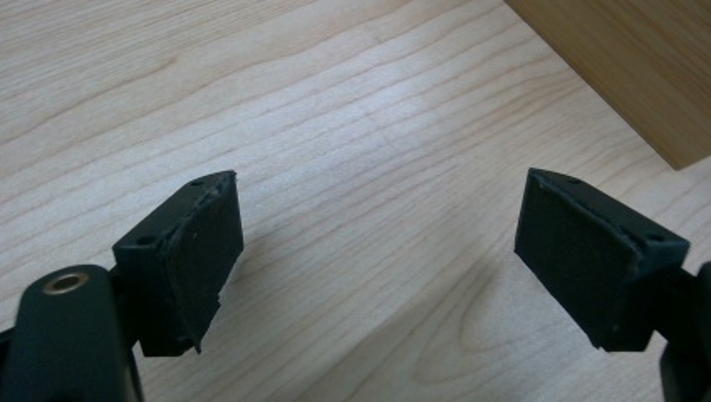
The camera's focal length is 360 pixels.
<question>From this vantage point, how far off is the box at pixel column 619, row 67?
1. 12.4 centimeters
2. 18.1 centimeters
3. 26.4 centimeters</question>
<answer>1.</answer>
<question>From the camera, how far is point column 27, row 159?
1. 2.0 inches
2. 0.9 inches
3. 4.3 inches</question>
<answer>3.</answer>
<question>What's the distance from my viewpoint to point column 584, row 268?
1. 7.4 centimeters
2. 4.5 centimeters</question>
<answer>1.</answer>
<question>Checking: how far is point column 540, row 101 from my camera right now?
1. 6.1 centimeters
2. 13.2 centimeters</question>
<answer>2.</answer>
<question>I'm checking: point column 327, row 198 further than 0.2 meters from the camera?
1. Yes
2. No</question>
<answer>2.</answer>
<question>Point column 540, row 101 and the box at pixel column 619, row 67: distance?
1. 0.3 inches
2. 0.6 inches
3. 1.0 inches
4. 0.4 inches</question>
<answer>3.</answer>
